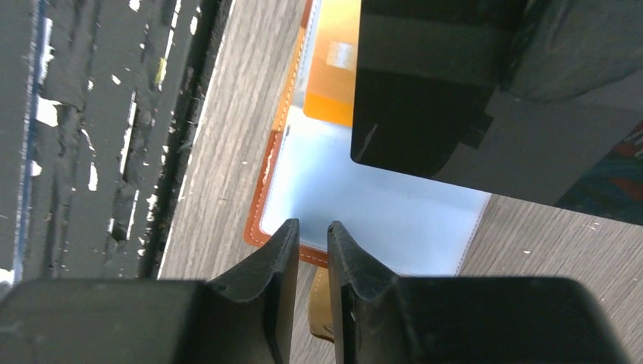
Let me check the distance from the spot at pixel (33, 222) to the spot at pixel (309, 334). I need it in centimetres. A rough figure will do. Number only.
15
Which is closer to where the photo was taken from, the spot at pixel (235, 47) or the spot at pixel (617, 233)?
spot at pixel (235, 47)
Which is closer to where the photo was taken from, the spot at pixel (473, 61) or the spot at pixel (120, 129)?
spot at pixel (473, 61)
